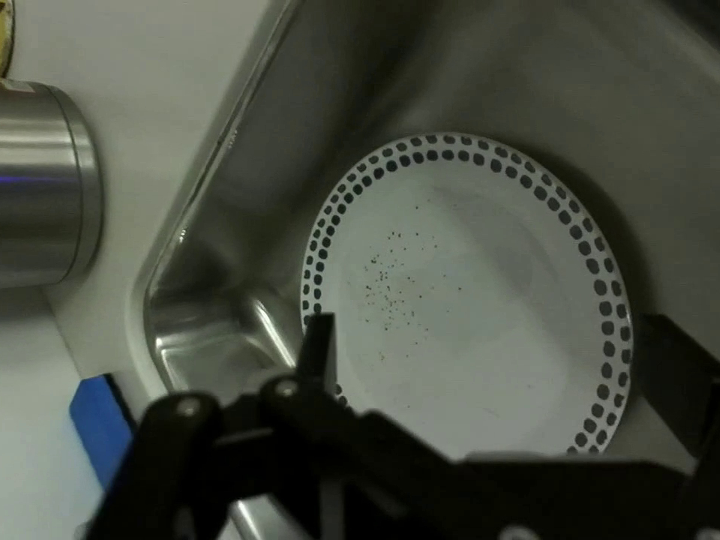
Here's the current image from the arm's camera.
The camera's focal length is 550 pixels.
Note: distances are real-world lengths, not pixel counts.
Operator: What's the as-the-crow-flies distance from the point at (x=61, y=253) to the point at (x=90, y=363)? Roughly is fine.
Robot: Roughly 11 centimeters.
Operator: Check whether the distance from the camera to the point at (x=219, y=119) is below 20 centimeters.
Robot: No.
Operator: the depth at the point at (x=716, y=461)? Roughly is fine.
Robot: I'd say 8 centimeters.
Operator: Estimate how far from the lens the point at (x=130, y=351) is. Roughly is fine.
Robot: It's roughly 45 centimeters from the lens.
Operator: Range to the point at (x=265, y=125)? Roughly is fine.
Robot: Looks like 37 centimeters.
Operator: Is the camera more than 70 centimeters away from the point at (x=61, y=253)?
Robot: No.
